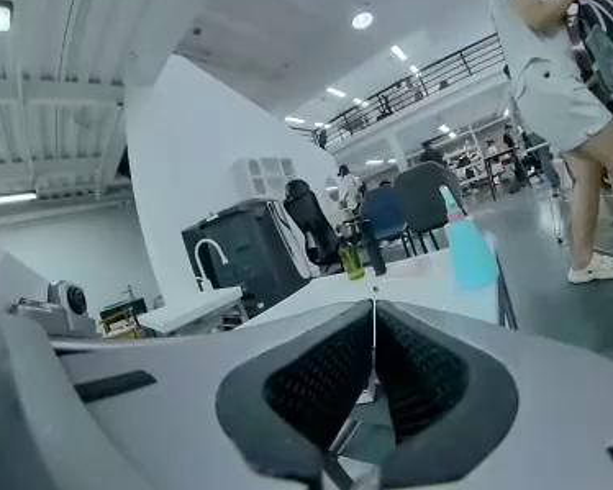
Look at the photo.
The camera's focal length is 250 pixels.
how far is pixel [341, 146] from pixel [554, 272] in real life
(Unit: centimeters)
That's roughly 635.0 cm.
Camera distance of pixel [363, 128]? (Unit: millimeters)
That's 5998 mm.
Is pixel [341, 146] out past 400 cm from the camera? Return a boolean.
true
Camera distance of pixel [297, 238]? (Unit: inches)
92.3 in.
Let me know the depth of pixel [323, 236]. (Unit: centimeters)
Looks like 218.2 cm.
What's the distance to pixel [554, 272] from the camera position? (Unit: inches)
Approximately 35.3 in.
